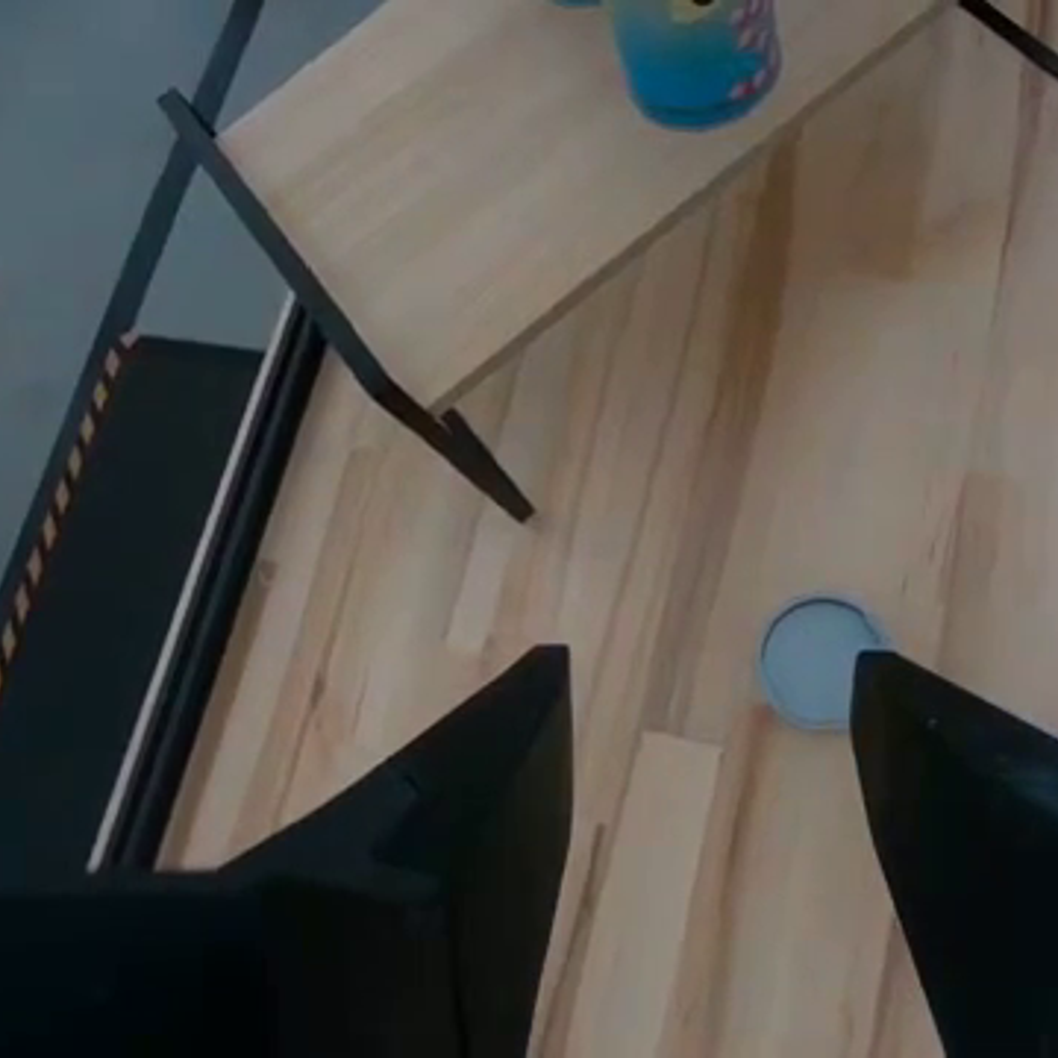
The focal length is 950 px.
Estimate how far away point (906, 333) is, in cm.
51.7
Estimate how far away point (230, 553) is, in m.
0.549
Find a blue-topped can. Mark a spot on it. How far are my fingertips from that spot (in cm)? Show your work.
Where the fingertips would meet: pixel (732, 706), depth ≈ 11.0 cm
Blue-topped can: pixel (700, 45), depth ≈ 36.1 cm
Forward = object depth − fingertip depth = 36.1 − 11.0 = 25.1 cm
Right of the fingertips ≈ 1.1 cm
Down from the fingertips ≈ -20.7 cm
Total distance = √(forward² + right² + down²) = √(25.1² + 1.1² + (-20.7)²) = 32.6 cm
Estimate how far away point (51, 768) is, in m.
1.459
